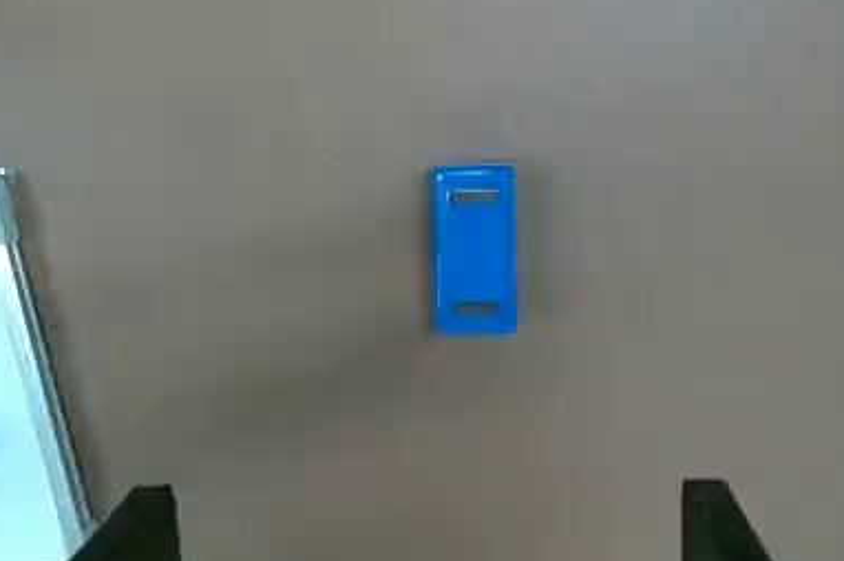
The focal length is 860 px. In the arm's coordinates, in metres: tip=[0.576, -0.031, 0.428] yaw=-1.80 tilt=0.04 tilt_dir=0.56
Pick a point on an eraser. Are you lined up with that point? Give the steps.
Eraser: at (476, 246)
Spot straight below the gripper: (490, 219)
Gap right in the image ≈ -0.009 m
Gap up in the image ≈ -0.017 m
Image right, in the arm's axes = (cos(yaw), sin(yaw)) = (cos(-1.80), sin(-1.80)) = (-0.227, -0.974)
Image up, in the arm's axes = (-sin(yaw), cos(yaw)) = (0.974, -0.227)
Move = gap right × image right + gap up × image up = -0.009 × (-0.227, -0.974) + (-0.017) × (0.974, -0.227) = (-0.015, 0.013) m
Target = tip + move = (0.576, -0.031) + (-0.015, 0.013) = (0.561, -0.018) m
Distance to move = √((-0.015)² + 0.013²) = 0.01985 m
Lined up (within 0.02 m)? 0.01985 < 0.02, so yes
